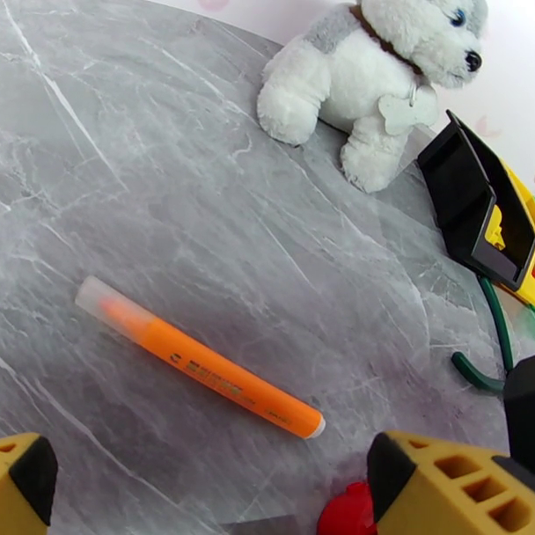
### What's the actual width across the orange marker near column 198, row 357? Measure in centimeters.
Roughly 1.5 cm.

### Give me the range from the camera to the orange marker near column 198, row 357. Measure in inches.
About 6.3 in from the camera.

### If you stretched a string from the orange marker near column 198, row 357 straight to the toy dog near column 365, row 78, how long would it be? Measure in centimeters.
It comes to 22.5 cm.

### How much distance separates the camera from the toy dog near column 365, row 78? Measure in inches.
Close to 8.8 in.

